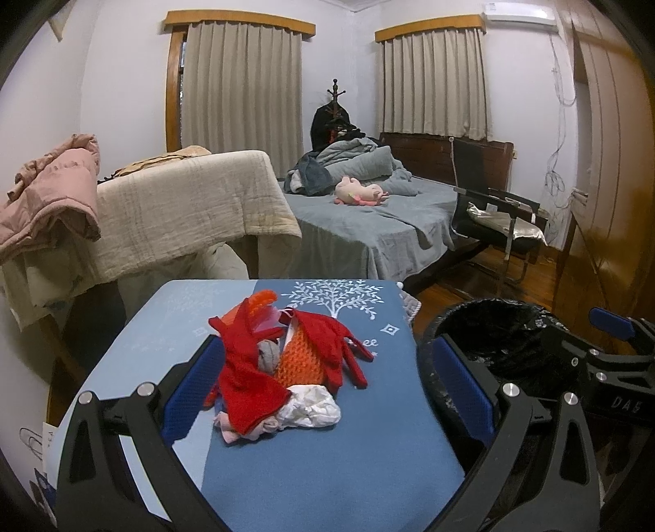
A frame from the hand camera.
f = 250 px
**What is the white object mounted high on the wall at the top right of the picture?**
It is an air conditioner.

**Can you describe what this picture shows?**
Gripper jaws with blue pads face a blue-covered table holding a pile of red, orange, white and grey cloth items, in a bedroom with a bed, an office chair, curtained windows and a black-lined bin.

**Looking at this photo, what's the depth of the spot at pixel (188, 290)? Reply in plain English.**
The z-distance from the camera to the spot at pixel (188, 290) is 54 centimeters.

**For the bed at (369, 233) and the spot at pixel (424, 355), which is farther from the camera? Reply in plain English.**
Of the bed at (369, 233) and the spot at pixel (424, 355), the more distant from the viewpoint is the bed at (369, 233).

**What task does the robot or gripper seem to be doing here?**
It seems to be sorting or tidying a pile of small cloth items on a table.

